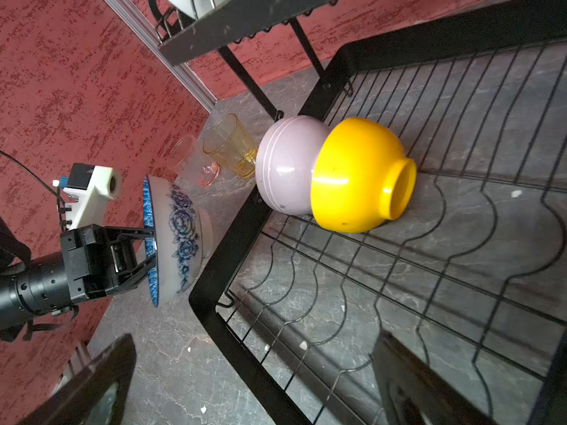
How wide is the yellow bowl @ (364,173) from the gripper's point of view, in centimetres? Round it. about 10 cm
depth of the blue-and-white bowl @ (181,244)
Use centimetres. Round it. about 21 cm
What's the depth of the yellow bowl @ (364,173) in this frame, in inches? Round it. about 8 in
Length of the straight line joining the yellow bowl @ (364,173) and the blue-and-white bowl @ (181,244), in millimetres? about 164 mm
